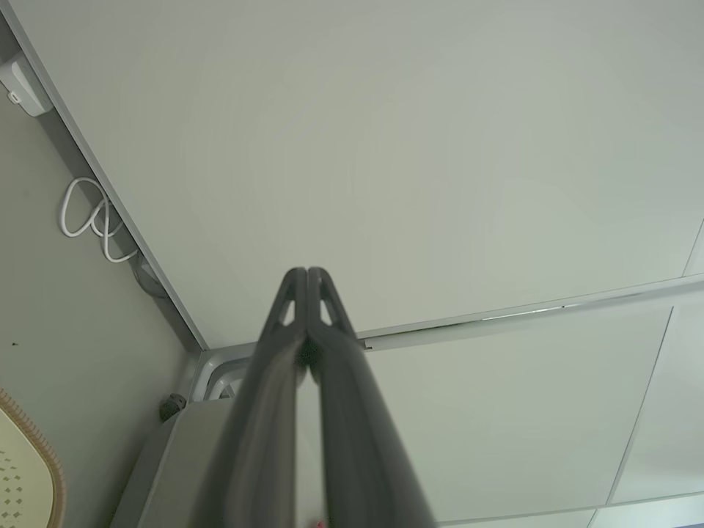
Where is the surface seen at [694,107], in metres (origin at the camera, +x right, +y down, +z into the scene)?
(0.607, -0.277, 0.654)

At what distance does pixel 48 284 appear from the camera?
57.0 cm

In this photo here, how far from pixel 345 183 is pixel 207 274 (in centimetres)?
38.5

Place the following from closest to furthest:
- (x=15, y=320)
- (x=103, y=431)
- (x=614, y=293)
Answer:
(x=15, y=320), (x=103, y=431), (x=614, y=293)

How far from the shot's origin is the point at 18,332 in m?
0.50

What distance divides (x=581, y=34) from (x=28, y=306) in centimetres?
99.8

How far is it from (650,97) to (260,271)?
0.81 metres

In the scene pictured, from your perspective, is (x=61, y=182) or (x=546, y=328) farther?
(x=546, y=328)

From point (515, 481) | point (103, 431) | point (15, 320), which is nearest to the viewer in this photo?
point (15, 320)

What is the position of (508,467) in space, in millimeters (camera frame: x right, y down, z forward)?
(542, 707, 1304)

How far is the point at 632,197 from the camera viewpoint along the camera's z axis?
29.60 inches

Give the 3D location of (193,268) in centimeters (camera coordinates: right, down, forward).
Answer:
(-36.4, 0.9, 79.7)

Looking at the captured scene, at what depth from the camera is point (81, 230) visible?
26.15 inches

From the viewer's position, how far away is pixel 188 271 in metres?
0.80

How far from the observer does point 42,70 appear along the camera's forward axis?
1.773ft

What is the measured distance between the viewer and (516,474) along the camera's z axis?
4.384 feet

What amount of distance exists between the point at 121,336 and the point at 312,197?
0.51m

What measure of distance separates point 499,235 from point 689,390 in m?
0.83

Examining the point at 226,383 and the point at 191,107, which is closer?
the point at 191,107

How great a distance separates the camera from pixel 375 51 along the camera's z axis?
578mm

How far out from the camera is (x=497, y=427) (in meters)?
1.17

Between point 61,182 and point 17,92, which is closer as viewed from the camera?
point 17,92

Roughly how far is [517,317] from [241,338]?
27.66 inches
